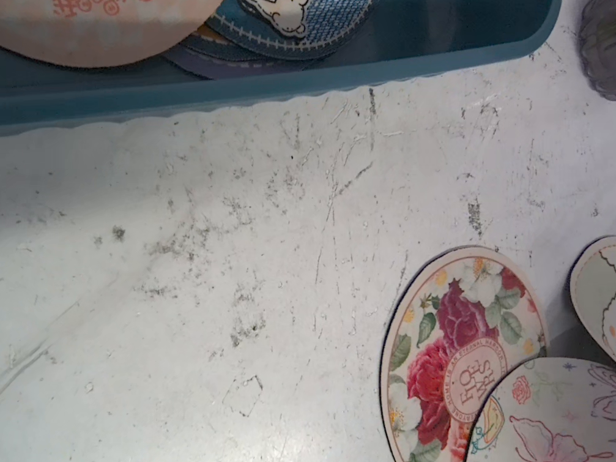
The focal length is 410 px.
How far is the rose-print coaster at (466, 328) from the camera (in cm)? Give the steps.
True size ≈ 16.9 cm
Edge pixels: (393, 454), (512, 262)
Apparent size = √((512 − 393)² + (454 − 262)²) = 226 px
Depth = focal length × true size ÷ apparent size = 410 × 16.9 ÷ 226 = 30.7 cm
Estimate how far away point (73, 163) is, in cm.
20.0
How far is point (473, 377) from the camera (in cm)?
30.8
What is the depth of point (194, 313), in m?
0.22
